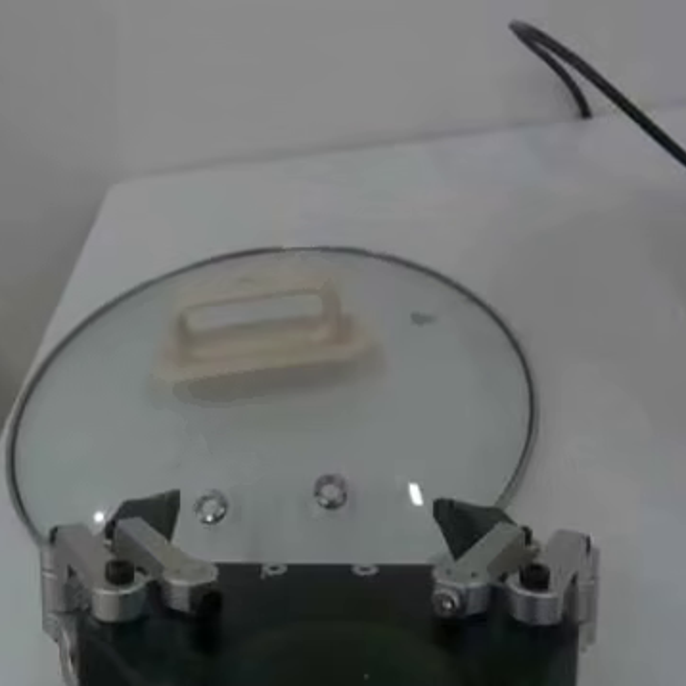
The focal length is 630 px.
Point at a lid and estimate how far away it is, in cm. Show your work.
Position in the image: (296, 386)
Edges: (18, 405), (533, 405)
Span in the image = 533 − 18 = 515 px
Actual span ≈ 28.0 cm
Depth = focal length × actual span / span in the image = 630 × 28.0 / 515 = 34.3 cm
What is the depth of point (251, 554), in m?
0.268
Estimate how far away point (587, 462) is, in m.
0.290
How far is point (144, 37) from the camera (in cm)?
52.9
